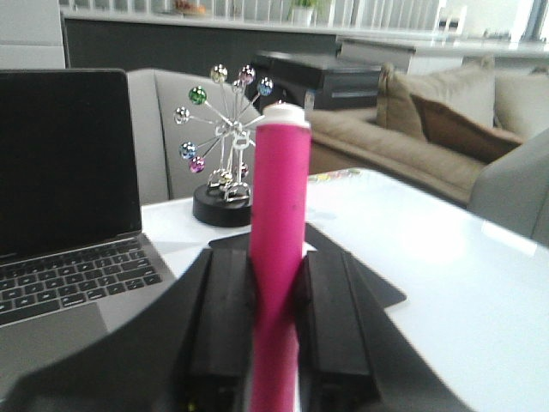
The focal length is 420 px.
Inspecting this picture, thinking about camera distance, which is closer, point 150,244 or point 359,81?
point 150,244

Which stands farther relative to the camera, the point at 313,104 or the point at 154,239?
the point at 313,104

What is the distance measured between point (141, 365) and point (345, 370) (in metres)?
0.034

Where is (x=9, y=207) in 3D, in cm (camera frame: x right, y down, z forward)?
(-29.2, 2.2, 46.7)

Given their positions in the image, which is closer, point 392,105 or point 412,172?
point 412,172

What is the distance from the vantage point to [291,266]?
0.110 m

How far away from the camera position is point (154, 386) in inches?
2.43

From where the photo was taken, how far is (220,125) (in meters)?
0.623

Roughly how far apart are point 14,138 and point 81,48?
2849 millimetres

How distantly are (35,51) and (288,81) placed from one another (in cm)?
177.0

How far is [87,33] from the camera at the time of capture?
292.7 centimetres

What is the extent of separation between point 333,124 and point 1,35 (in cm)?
222.8

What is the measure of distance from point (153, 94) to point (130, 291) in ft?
1.686

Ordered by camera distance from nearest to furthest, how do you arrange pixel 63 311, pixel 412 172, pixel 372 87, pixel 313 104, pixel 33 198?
pixel 63 311
pixel 33 198
pixel 412 172
pixel 313 104
pixel 372 87

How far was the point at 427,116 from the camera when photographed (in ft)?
4.647

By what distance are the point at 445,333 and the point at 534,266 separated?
23.4 cm

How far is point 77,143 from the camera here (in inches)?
19.36

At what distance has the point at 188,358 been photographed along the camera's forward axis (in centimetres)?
7.6

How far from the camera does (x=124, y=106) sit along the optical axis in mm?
513

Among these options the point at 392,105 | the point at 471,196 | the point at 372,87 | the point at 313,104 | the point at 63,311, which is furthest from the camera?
the point at 372,87

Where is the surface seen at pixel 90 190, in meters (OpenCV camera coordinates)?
(-0.223, 0.005, 0.512)

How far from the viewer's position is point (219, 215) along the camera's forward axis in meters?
0.600

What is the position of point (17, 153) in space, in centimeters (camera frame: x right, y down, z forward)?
(-28.0, -3.7, 46.1)
